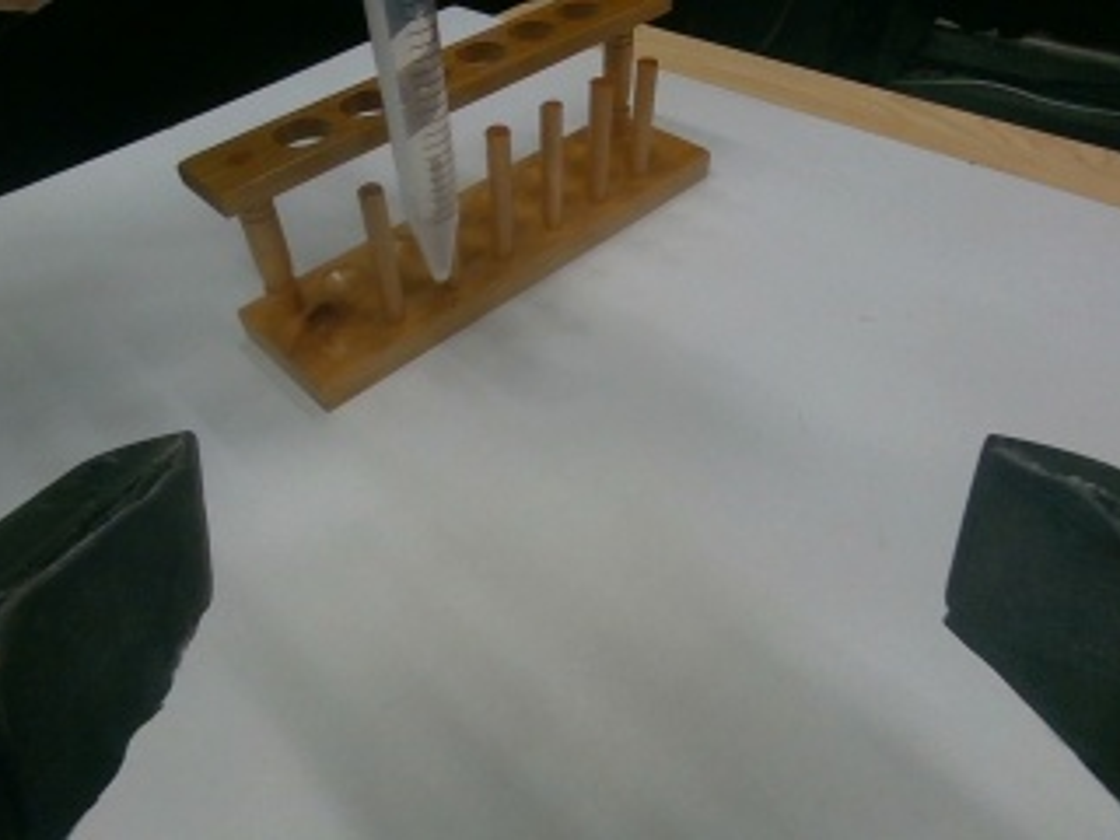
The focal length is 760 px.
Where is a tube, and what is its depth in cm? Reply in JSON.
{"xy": [414, 131], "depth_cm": 19.0}
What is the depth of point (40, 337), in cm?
34.7
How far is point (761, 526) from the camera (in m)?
0.252
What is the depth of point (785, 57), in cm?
146.6
